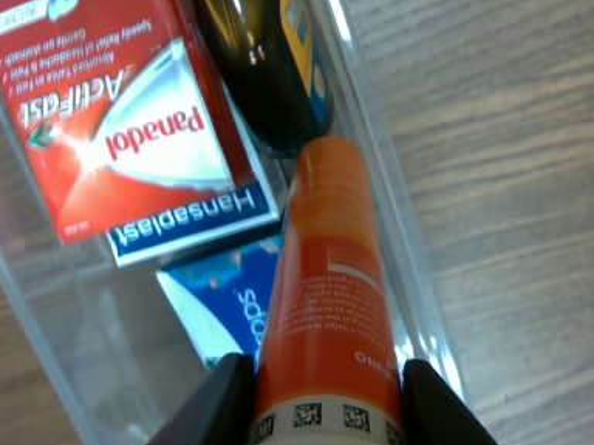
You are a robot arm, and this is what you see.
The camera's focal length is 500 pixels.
### Where along the depth axis is the red box located at (121,95), counting from the camera (millimeters)? Format: JSON
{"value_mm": 174}

### From the camera, how far is the dark bottle located at (252,39) (millimeters)? Format: JSON
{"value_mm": 167}

### In this picture, how far from the camera is the orange tube located at (325,280) (millimeters)? Format: JSON
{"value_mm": 103}

### What depth would a depth sensor at the camera report for the spot at (333,30) (millimeters)? Format: JSON
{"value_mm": 234}

### How much distance lies between the spot at (155,74) and the orange tube located at (325,280), point to point (millimeters)? Format: JSON
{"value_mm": 106}

### Less than 390 mm between the lens and the spot at (178,280)? Format: JSON
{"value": true}

### Please tell me the depth of the spot at (531,359) as seen from the camera. Measure in millimeters. Format: JSON
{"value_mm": 278}

### What's the distance to the spot at (135,269) from the camera position (millimeters)? Format: JSON
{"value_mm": 273}

